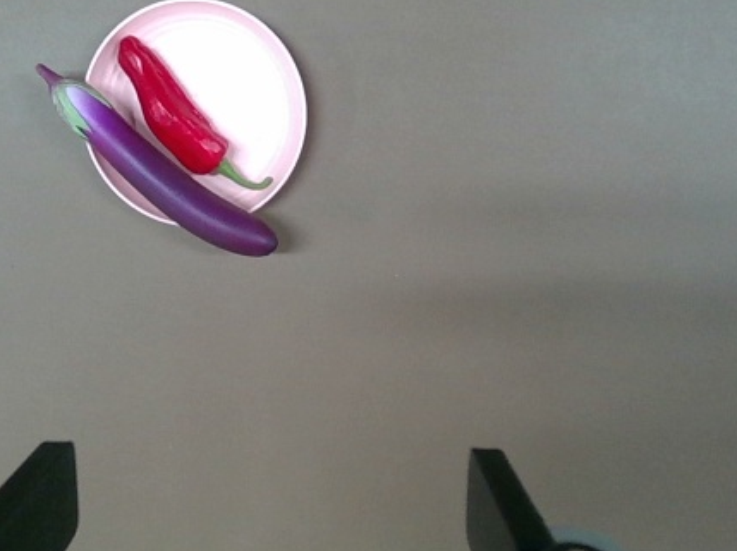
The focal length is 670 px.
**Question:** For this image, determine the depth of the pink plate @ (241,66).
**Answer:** 22.6 inches

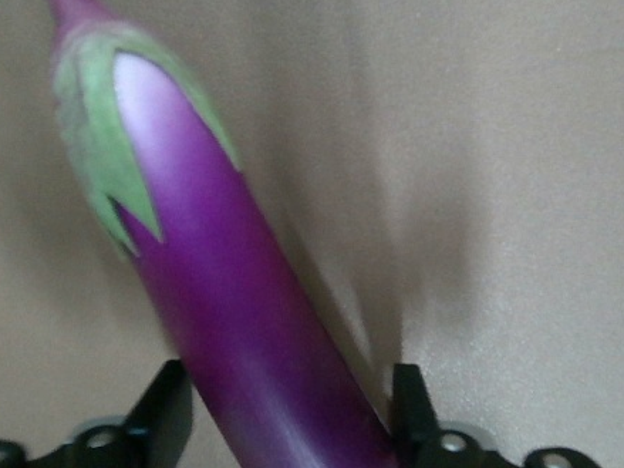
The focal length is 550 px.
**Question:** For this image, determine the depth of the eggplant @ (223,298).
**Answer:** 4.9 inches

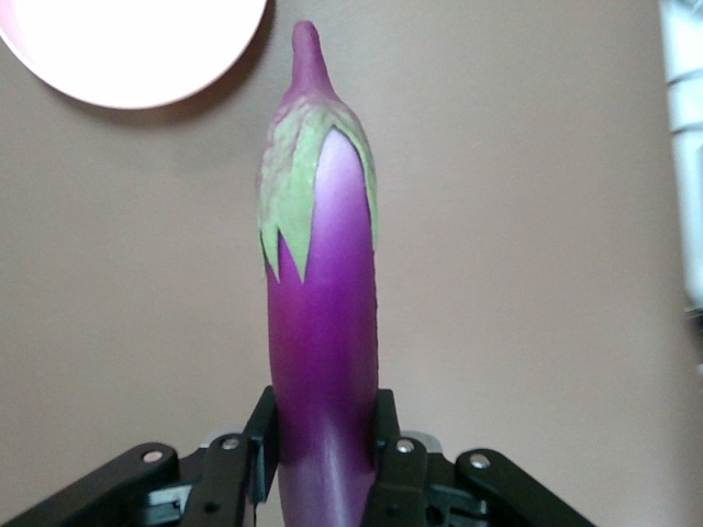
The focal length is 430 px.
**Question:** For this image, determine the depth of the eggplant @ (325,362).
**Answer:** 5.2 inches

